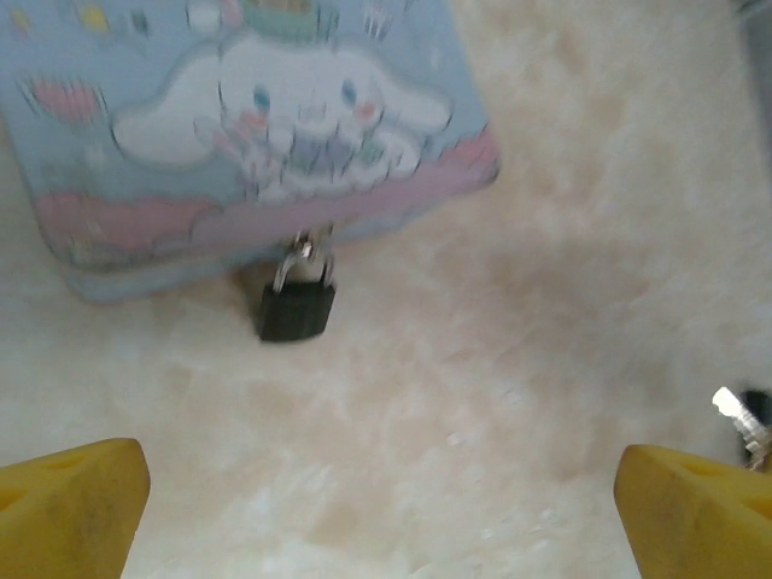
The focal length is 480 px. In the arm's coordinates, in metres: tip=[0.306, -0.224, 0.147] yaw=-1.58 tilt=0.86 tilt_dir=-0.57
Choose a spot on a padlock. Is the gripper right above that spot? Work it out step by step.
Padlock: at (293, 314)
Where the gripper would land: (219, 436)
Gap right in the image ≈ 0.022 m
Gap up in the image ≈ 0.050 m
Image right, in the arm's axes = (cos(yaw), sin(yaw)) = (cos(-1.58), sin(-1.58)) = (-0.009, -1.000)
Image up, in the arm's axes = (-sin(yaw), cos(yaw)) = (1.000, -0.009)
Move = gap right × image right + gap up × image up = 0.022 × (-0.009, -1.000) + 0.050 × (1.000, -0.009) = (0.050, -0.022) m
Goal = tip + move = (0.306, -0.224) + (0.050, -0.022) = (0.356, -0.246) m
Distance to move = √(0.050² + (-0.022)²) = 0.055 m
Lined up (within 0.02 m)? 0.055 ≥ 0.02, so no
